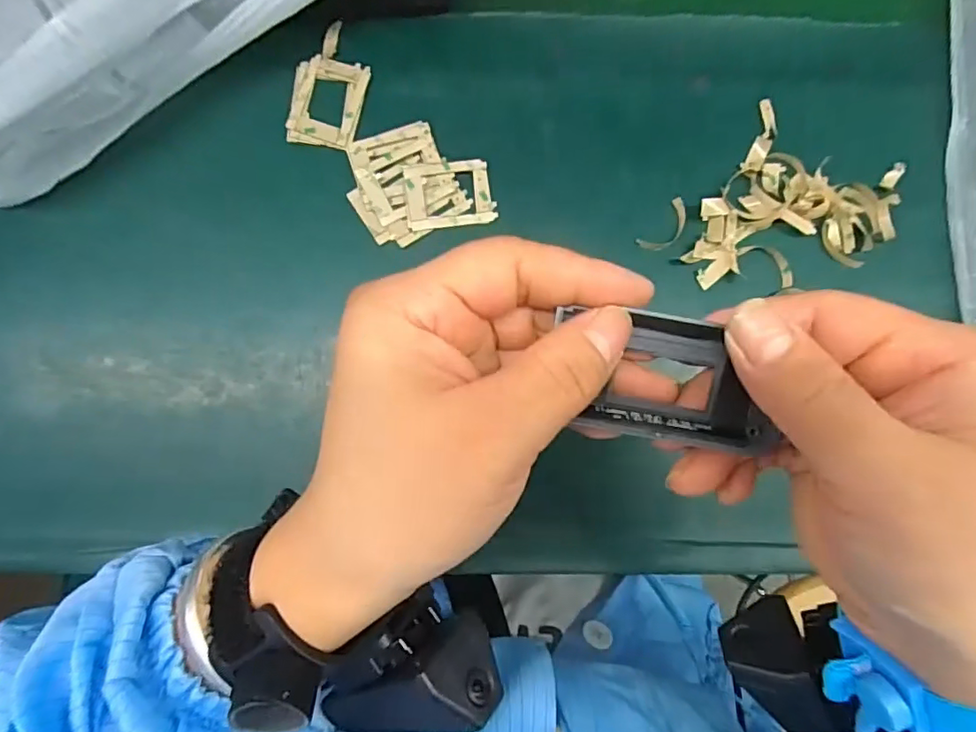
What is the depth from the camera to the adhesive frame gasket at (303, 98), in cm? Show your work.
Edges: (336, 60), (316, 146)
Actual size parallel to the image plane ≈ 5.6 cm
Size in the image = √((336 − 316)² + (146 − 60)²) = 88 px
Focal length ≈ 550 px
Distance = focal length × actual size / size in the image = 550 × 5.6 / 88 = 35.0 cm
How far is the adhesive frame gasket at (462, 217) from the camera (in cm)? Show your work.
Edges: (405, 200), (490, 190)
Actual size parallel to the image plane ≈ 5.4 cm
Size in the image = √((490 − 405)² + (200 − 190)²) = 86 px
Distance = focal length × actual size / size in the image = 550 × 5.4 / 86 = 34.5 cm
